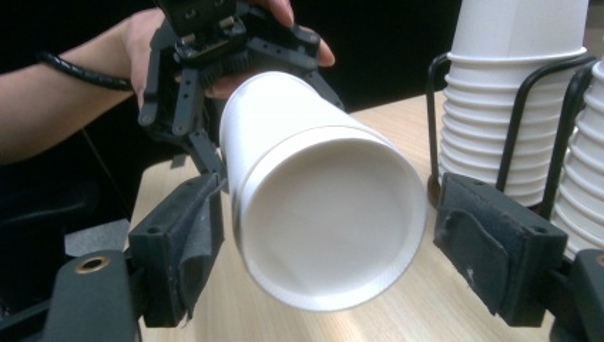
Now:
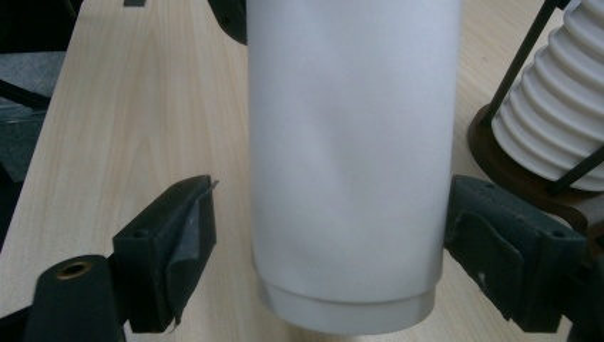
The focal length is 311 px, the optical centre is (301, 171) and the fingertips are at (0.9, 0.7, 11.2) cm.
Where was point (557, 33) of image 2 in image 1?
[446, 103]
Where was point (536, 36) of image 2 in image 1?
[436, 108]
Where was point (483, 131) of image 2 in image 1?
[435, 188]
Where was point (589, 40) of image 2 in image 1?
[466, 101]
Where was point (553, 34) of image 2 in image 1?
[445, 104]
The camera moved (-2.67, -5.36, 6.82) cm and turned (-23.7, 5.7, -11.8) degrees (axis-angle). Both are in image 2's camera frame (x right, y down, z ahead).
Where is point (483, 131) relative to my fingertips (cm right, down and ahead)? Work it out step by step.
In image 1: (435, 188)
Lens distortion: small
Corrected for the turn = (435, 188) rotated by (23.7, -5.7, 11.8) degrees = (412, 82)
Parallax in x = 412 − 483 = -71 px
Pixels from centre = 412 − 301 = 111 px
Depth = (focal length × move right − pixels from centre × move ahead) ÷ parallax = (311 × (-2.67) − 111 × 6.82) ÷ (-71) = (-830.37 − 757.02) ÷ (-71) = -1587.39 ÷ (-71) = 22.4 cm
Right of the camera = (x − centre x) × depth ÷ focal length = (483 − 301) × 22.4 ÷ 311 = 13.1 cm
Down from the camera = (y − centre y) × depth ÷ focal length = (131 − 171) × 22.4 ÷ 311 = -2.9 cm
Offset = (right, down, depth) − fingertips = (13.1, -2.9, 22.4) − (0.9, 0.7, 11.2) = (12.2, -3.6, 11.2) cm
Is that point where the fingertips would close? no
